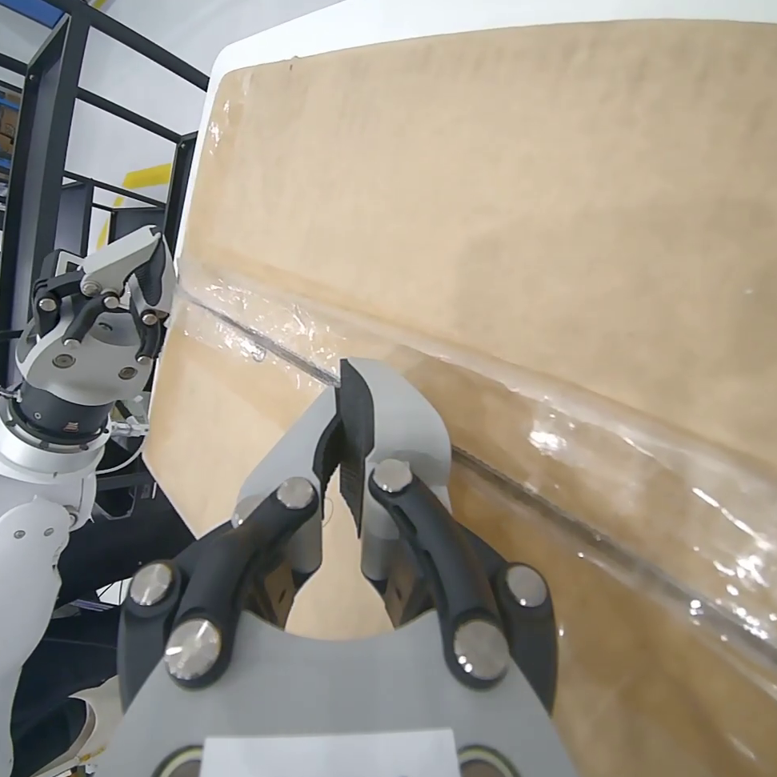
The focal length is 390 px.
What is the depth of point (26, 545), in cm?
27.9
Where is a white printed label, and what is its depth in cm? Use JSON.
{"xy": [422, 759], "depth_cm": 5.1}
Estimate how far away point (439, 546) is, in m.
0.070
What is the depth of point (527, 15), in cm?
25.8
